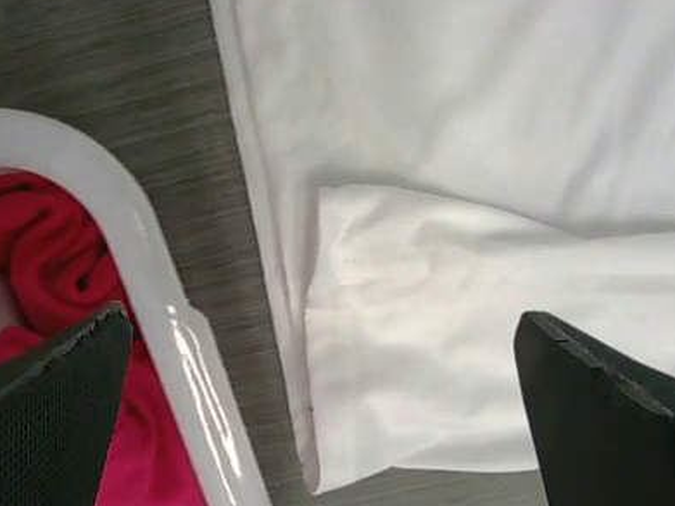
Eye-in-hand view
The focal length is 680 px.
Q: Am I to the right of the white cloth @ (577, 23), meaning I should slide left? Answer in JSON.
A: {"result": false}
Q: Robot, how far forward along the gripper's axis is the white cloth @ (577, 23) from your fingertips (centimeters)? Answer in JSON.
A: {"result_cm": 13.6}
